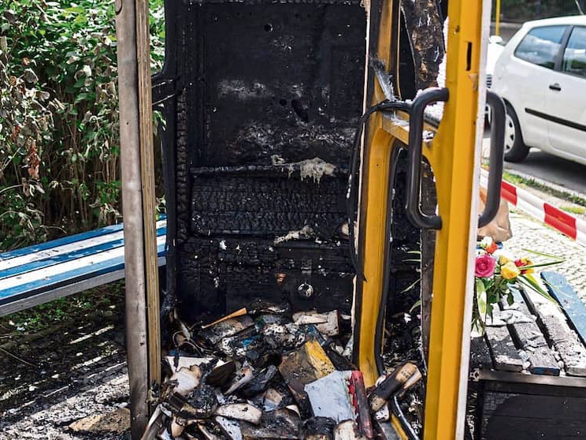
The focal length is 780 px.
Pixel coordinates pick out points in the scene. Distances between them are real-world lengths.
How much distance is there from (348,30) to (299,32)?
24cm

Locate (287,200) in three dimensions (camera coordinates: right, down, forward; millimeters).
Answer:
(-30, -98, 3967)

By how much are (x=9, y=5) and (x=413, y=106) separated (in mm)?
3110

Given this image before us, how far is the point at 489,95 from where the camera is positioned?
1991 millimetres

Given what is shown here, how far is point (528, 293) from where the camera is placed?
11.6ft

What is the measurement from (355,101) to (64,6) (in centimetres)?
222

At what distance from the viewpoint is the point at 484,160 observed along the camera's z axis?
808 cm

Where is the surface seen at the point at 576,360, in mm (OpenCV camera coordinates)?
(1057, 525, 2924)

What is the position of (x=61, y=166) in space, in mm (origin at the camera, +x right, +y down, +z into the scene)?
(-1483, -340, 5015)

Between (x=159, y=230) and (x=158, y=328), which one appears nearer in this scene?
(x=158, y=328)

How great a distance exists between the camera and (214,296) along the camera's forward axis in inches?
158

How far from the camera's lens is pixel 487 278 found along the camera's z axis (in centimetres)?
321

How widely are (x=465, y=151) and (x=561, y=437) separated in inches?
59.7

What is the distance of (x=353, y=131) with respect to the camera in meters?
4.04

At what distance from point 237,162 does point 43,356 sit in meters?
1.42

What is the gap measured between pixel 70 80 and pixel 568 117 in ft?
16.3

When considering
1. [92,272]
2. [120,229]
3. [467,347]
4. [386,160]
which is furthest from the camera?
[120,229]

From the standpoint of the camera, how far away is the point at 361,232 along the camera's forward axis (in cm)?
314

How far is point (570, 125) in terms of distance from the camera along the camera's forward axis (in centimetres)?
767

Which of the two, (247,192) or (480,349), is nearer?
(480,349)

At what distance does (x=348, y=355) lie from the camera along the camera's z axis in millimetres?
3626

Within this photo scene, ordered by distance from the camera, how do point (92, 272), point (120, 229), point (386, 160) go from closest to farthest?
point (386, 160)
point (92, 272)
point (120, 229)
